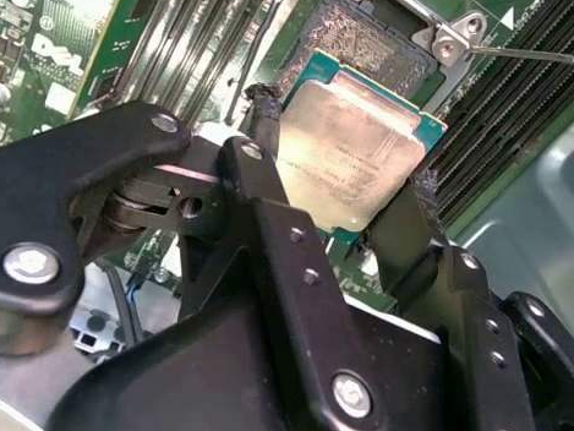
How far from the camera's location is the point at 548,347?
10.2 centimetres

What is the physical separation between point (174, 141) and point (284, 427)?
0.204 ft

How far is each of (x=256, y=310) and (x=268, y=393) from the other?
14 millimetres

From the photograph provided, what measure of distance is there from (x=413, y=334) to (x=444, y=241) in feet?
0.145

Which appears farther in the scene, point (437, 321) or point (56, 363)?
point (437, 321)

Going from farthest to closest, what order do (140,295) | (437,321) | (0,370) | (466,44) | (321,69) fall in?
(140,295) > (466,44) > (321,69) > (437,321) > (0,370)

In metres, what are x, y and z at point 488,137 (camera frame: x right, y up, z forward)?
(0.085, 0.033, 0.202)

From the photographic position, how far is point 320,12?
17.5 centimetres

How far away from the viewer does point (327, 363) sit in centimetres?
6.4

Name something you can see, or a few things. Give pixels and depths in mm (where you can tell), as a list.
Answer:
- cpu (356, 161): 143 mm
- thin locking lever (557, 55)

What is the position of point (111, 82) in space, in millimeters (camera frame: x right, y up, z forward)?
(-67, 51, 184)

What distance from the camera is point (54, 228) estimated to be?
0.067m

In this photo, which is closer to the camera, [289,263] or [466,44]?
[289,263]

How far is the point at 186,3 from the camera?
6.87 inches

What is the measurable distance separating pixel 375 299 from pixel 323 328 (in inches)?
7.83

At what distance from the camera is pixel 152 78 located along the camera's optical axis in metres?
0.192

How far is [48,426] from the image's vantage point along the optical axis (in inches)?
2.14

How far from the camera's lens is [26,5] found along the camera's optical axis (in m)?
0.179
